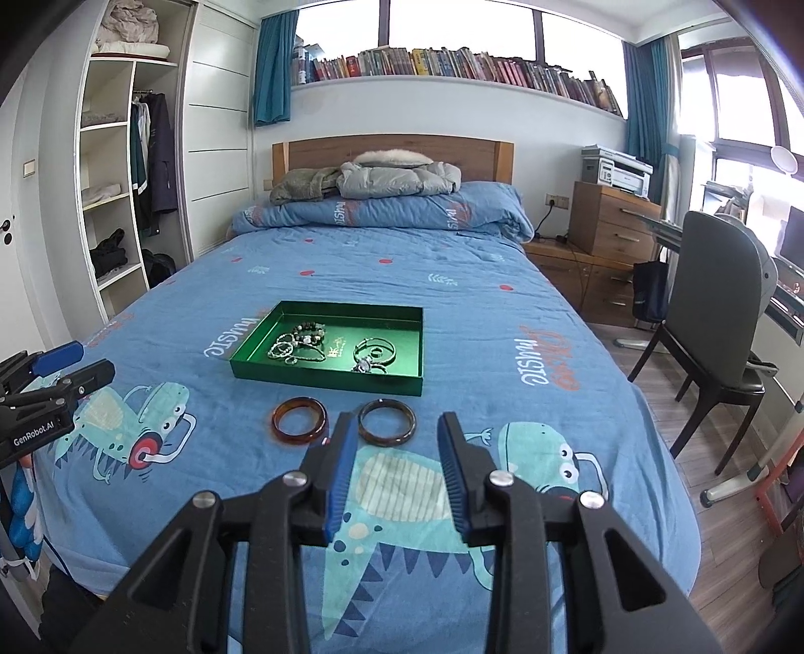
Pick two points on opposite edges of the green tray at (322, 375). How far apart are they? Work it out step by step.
Real size ~ 31.3 cm
Edges: (241, 342), (423, 352)
Size in pixels = sqrt((423 - 241)**2 + (352 - 342)**2) = 182 px
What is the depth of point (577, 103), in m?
1.309
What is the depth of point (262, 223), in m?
1.437
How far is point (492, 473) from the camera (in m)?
0.079
